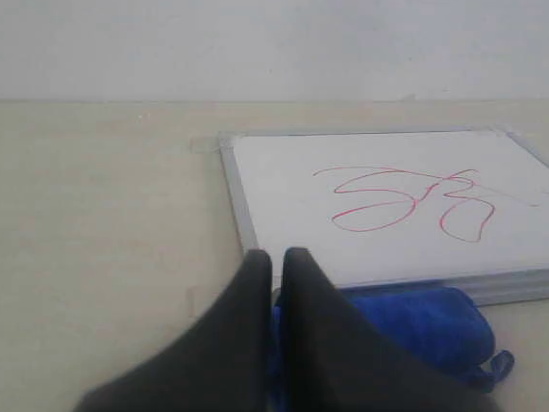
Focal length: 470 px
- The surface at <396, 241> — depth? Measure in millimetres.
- 426 mm
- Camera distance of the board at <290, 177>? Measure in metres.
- 0.503 m
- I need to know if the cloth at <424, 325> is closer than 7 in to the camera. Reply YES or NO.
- NO
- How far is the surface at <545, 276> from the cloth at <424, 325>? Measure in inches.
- 6.2 in
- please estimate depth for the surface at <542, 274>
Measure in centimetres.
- 39.9 cm
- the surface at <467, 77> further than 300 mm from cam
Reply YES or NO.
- YES
